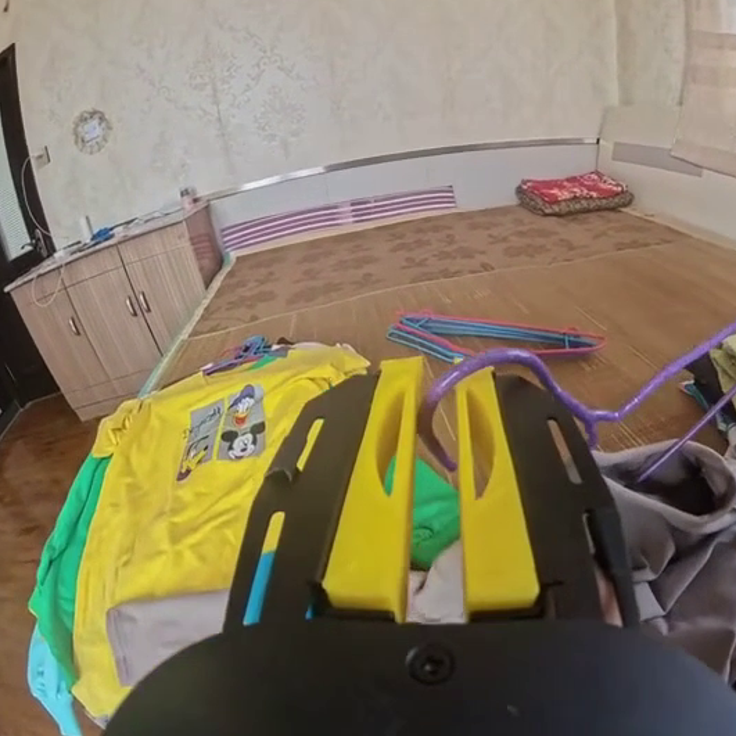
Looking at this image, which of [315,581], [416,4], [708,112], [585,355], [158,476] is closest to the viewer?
[315,581]

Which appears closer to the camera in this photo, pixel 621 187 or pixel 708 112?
pixel 708 112

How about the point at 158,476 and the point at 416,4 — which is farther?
the point at 416,4

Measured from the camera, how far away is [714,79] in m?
0.959

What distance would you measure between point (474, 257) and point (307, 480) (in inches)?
55.72

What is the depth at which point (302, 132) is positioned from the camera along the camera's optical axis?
179.0 cm

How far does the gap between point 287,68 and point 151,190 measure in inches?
37.29

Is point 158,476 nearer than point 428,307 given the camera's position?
Yes

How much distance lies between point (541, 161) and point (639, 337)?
1.661 m

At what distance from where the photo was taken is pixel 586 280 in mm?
1044

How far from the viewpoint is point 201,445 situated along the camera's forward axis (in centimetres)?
66.2

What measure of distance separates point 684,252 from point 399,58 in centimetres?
163.4

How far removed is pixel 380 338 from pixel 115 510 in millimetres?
684

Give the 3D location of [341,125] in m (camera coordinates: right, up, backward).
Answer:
(-0.179, 1.226, -1.786)

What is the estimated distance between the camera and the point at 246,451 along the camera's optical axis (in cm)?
63.1

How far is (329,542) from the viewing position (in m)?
0.073

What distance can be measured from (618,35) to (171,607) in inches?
117.25

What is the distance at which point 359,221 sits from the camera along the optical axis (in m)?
1.997

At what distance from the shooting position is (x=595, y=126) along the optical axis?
181.0 cm

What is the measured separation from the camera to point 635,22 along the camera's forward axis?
1295 millimetres

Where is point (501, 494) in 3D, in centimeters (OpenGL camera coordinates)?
(2.7, -2.6, -7.5)

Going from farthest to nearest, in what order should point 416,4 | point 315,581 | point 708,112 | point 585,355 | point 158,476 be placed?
point 416,4 → point 708,112 → point 585,355 → point 158,476 → point 315,581

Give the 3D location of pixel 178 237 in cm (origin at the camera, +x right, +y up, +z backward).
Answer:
(-86.1, 55.9, -160.5)
